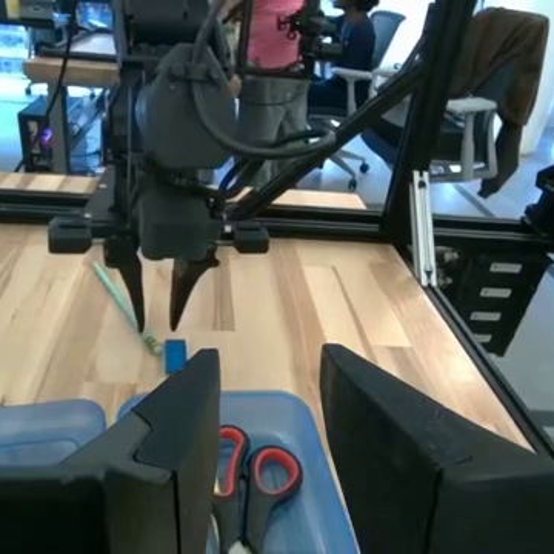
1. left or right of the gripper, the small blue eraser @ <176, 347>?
left
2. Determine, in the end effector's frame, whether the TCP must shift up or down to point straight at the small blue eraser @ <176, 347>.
down
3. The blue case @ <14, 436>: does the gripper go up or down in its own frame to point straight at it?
down
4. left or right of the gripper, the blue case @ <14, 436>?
left
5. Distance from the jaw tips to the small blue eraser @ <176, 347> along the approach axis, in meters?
~0.314m
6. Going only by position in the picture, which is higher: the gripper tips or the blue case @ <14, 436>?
the gripper tips
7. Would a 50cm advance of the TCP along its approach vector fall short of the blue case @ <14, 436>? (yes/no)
no
